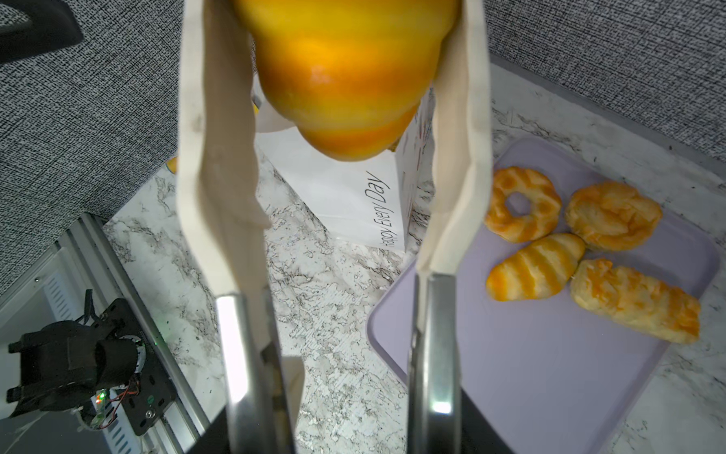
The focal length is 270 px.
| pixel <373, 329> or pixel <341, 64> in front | pixel <341, 64> |
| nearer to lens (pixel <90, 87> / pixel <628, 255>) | pixel <628, 255> |
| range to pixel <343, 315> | 40.6cm |
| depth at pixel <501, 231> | 37.9cm |
